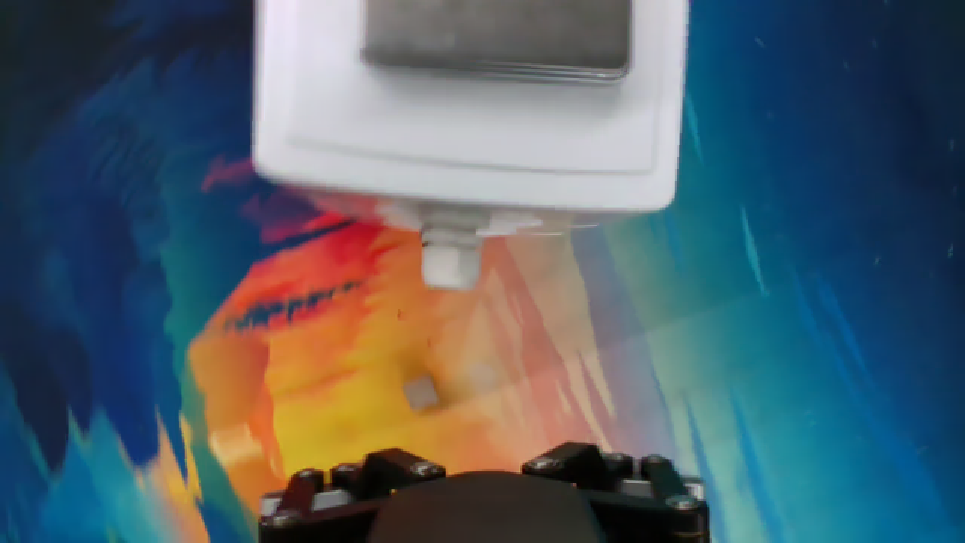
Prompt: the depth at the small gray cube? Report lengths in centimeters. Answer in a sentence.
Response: In camera coordinates, the small gray cube has a depth of 46.1 centimetres.

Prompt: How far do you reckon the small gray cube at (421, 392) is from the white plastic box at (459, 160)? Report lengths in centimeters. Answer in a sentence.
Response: The Euclidean distance from the small gray cube at (421, 392) to the white plastic box at (459, 160) measures 23.0 centimetres.

